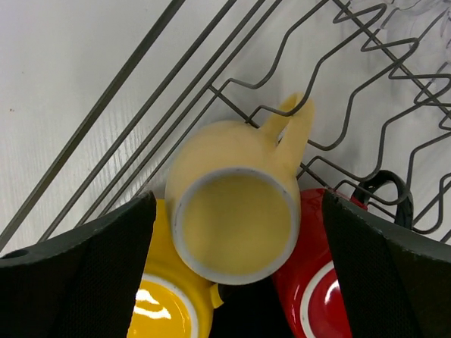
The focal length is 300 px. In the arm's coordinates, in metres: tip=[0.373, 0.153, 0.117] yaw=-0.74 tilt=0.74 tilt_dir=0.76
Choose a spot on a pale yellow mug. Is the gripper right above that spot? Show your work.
Pale yellow mug: pixel (236, 220)
Going straight down, the gripper lands at: (237, 198)
Gap right in the image ≈ -0.002 m
Gap up in the image ≈ -0.004 m
Image right, in the arm's axes = (cos(yaw), sin(yaw)) = (cos(-0.74), sin(-0.74)) = (0.738, -0.674)
Image up, in the arm's axes = (-sin(yaw), cos(yaw)) = (0.674, 0.738)
Move = gap right × image right + gap up × image up = -0.002 × (0.738, -0.674) + (-0.004) × (0.674, 0.738) = (-0.004, -0.002) m
Target = tip + move = (0.373, 0.153) + (-0.004, -0.002) = (0.369, 0.151) m
Distance to move = √((-0.004)² + (-0.002)²) = 0.004 m
Lined up (within 0.02 m)? 0.004 < 0.02, so yes
